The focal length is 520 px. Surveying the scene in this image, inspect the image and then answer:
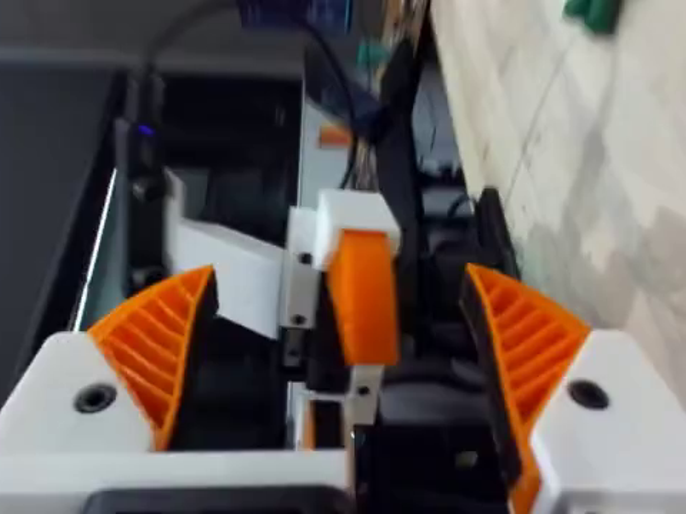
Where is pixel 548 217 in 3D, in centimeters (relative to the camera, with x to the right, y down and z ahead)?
(15.3, -3.0, 39.5)

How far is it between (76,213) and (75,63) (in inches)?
46.02

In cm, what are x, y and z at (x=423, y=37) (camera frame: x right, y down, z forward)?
(18.1, -49.4, 117.4)

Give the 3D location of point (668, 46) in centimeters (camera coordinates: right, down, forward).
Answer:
(16.7, -10.9, 27.1)

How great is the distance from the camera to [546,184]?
0.398 meters

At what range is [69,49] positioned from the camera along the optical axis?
3.317 m

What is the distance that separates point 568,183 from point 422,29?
3.008 feet

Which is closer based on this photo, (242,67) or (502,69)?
(502,69)

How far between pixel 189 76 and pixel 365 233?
3.633m

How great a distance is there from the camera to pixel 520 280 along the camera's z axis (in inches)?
17.34

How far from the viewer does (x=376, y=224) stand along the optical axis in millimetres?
242

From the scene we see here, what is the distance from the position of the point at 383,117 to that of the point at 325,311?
0.853 metres

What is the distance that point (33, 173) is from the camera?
2.832m

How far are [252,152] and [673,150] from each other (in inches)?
124.19

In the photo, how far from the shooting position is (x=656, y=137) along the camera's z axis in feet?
0.910

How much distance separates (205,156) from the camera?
330.8 centimetres

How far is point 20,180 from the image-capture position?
2.795 m

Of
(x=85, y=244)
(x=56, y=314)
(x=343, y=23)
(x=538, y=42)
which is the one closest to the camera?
(x=538, y=42)

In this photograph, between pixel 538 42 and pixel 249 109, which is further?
pixel 249 109

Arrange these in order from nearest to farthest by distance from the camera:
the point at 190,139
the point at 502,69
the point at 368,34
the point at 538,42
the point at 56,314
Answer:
the point at 538,42
the point at 502,69
the point at 368,34
the point at 56,314
the point at 190,139

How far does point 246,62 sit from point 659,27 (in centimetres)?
354.7

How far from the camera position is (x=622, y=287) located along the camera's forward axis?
1.003 feet
